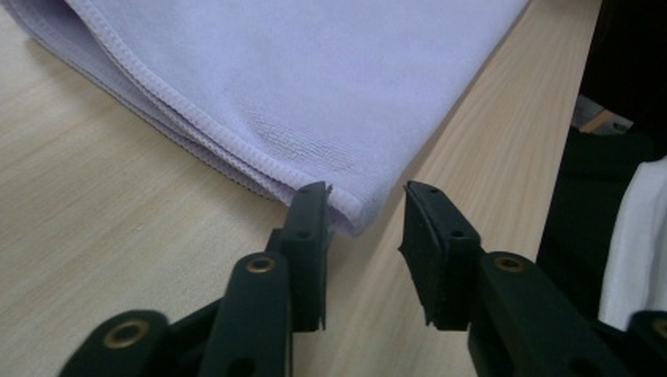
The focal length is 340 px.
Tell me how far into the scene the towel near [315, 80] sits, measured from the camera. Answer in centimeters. Depth: 19.0cm.
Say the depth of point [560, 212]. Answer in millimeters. Looks like 272mm.
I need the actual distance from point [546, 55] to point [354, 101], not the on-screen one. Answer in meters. approx 0.209m
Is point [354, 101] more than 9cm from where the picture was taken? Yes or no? Yes
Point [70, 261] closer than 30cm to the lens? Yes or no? Yes
